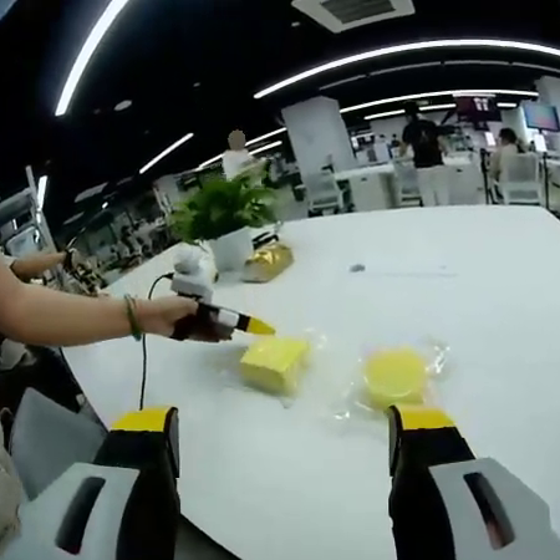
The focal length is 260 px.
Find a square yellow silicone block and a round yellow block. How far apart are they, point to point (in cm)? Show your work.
Square yellow silicone block: pixel (273, 364), depth ≈ 35.5 cm
Round yellow block: pixel (395, 373), depth ≈ 27.2 cm
Difference across the image ≈ 14.2 cm
Depth difference = 35.5 − 27.2 = 8.3 cm
Total distance = √(difference across the image² + depth difference²) = √(14.2² + 8.3²) = 16.4 cm
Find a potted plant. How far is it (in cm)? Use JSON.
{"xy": [222, 212], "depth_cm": 76.8}
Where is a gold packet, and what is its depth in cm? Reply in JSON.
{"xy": [269, 259], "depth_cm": 72.1}
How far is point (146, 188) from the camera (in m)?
4.874
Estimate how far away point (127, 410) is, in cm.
39.6
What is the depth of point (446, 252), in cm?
56.3
